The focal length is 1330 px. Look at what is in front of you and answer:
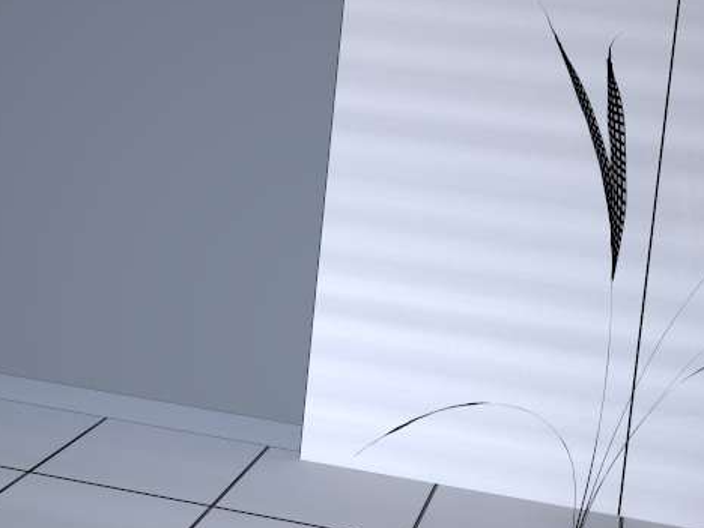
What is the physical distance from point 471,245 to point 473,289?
143 mm

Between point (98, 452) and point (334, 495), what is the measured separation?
806mm

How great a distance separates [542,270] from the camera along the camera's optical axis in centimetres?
429

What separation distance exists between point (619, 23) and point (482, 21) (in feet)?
1.41

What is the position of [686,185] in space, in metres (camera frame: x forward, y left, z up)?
(4.14, -1.05, 0.25)

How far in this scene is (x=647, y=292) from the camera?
4229mm

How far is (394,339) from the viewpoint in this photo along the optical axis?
4.44 m

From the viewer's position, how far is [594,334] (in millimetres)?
4292

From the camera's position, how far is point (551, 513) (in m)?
4.34

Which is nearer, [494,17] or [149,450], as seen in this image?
[494,17]

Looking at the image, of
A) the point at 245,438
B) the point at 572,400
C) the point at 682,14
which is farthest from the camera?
the point at 245,438

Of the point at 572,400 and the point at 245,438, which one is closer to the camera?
the point at 572,400

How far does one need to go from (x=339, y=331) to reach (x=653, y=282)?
3.42ft

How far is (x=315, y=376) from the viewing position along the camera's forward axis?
4530 mm

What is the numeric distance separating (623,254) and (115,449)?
5.88 feet

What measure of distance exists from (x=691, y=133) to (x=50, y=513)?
7.34 ft

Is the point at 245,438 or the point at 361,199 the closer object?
the point at 361,199

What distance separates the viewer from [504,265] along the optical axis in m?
4.32

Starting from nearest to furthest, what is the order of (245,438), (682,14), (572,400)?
(682,14) < (572,400) < (245,438)

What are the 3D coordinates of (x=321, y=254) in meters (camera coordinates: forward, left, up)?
(4.45, 0.10, 0.03)

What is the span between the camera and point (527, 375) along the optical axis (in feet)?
14.3

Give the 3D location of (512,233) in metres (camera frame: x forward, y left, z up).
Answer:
(4.30, -0.52, 0.10)

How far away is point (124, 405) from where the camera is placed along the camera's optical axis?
16.3 ft
